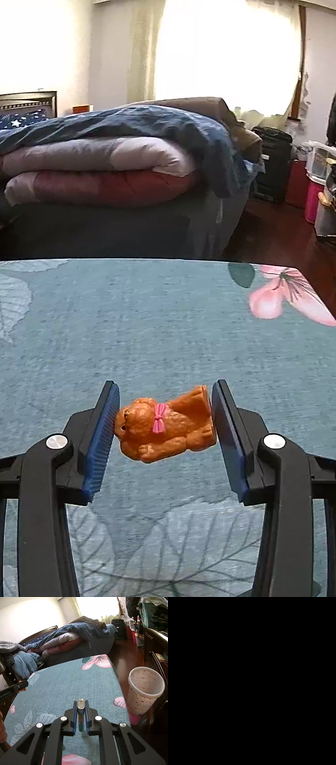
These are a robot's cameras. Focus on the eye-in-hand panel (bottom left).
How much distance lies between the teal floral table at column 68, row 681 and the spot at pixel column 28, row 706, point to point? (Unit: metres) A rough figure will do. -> About 0.21 m, straight-line.
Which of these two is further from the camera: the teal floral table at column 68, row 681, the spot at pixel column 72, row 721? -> Farther: the teal floral table at column 68, row 681
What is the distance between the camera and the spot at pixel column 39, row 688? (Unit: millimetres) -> Its depth is about 352 mm.
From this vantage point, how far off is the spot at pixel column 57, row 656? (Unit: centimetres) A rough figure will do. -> I'd say 77 cm.
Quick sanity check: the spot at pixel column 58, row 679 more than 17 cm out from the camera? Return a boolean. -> True
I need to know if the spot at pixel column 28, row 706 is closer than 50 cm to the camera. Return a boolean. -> True
